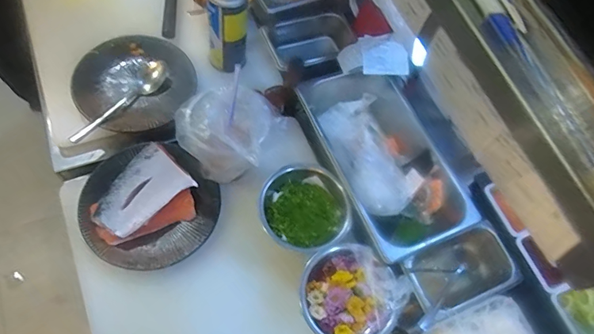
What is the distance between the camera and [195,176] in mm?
652

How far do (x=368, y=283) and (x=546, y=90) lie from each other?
0.429m

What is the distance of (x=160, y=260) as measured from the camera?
0.607 meters

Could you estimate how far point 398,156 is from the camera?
729 mm

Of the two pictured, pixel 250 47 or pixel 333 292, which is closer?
pixel 333 292

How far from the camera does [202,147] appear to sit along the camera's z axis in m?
0.565

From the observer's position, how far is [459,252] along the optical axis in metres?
0.681

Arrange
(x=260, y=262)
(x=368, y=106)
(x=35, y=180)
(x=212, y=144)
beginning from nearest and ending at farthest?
(x=212, y=144) → (x=260, y=262) → (x=368, y=106) → (x=35, y=180)

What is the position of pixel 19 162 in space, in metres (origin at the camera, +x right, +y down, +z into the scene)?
(-1.006, -0.016, 1.550)

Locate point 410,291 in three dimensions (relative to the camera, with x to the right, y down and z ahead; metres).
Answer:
(0.157, 0.172, 0.588)

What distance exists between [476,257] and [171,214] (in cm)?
47.5

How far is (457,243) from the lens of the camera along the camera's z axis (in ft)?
2.248

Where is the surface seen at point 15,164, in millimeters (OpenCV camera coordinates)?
(-1019, -7, 1544)

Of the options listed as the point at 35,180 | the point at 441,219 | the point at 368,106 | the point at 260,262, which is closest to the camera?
the point at 260,262

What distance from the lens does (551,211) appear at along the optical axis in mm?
233

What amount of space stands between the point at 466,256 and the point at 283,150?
1.104 ft

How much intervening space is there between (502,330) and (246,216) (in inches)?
15.42

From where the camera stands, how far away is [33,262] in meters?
1.403

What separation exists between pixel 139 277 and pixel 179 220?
0.314 ft

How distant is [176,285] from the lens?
1.982 feet

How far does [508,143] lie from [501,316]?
0.440 metres

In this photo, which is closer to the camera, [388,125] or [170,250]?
[170,250]

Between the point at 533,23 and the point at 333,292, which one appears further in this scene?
the point at 333,292
